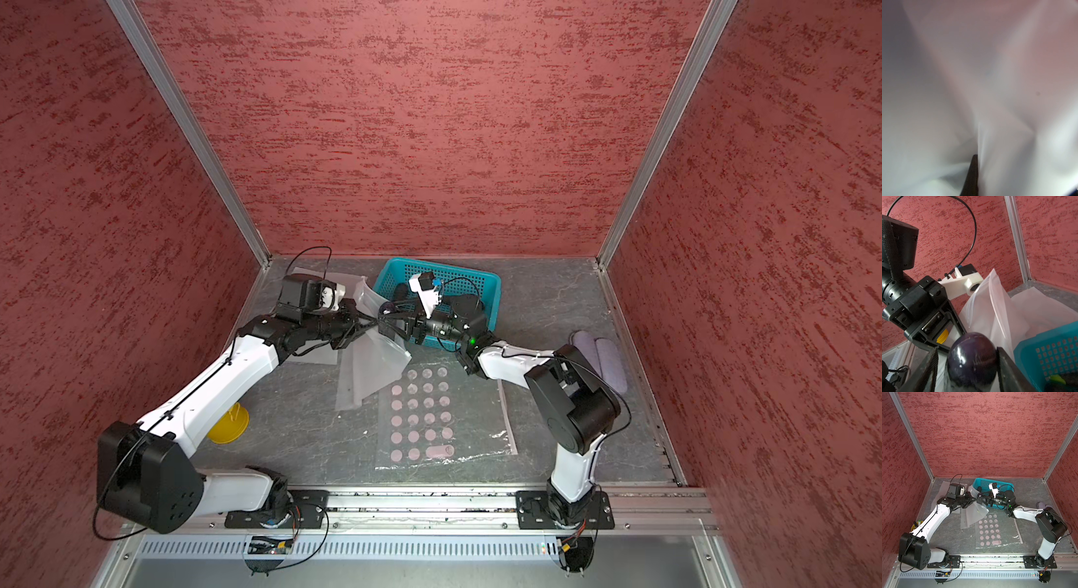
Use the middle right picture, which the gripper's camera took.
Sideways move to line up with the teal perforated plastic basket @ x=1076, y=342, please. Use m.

0.215 metres right.

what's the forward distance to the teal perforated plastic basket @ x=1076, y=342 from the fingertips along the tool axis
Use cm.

9.1 centimetres.

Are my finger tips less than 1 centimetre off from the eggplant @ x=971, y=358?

Nope.

